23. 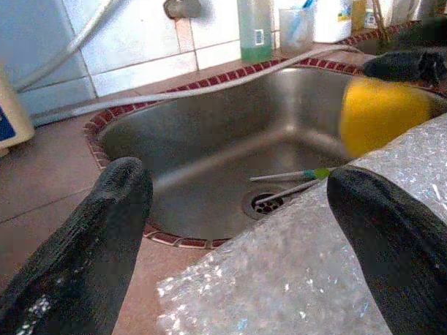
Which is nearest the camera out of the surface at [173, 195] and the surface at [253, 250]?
the surface at [253, 250]
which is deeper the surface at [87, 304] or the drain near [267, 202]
the drain near [267, 202]
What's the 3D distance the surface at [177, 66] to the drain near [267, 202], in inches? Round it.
12 inches
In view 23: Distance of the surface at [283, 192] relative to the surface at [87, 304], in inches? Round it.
17 inches
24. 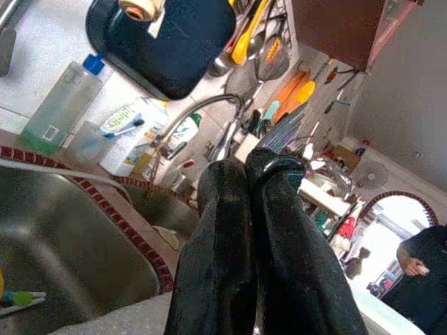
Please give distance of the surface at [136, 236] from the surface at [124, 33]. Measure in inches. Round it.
14 inches
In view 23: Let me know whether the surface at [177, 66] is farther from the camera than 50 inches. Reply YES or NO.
NO
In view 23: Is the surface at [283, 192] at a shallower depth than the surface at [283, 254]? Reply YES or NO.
NO
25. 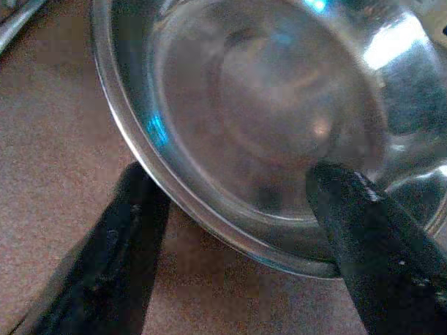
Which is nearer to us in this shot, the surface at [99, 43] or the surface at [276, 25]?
the surface at [99, 43]
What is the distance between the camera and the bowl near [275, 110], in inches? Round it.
6 inches
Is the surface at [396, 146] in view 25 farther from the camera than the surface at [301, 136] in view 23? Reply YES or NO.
NO
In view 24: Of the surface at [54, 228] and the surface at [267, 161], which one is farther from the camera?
the surface at [54, 228]
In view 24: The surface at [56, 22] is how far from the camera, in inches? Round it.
19 inches
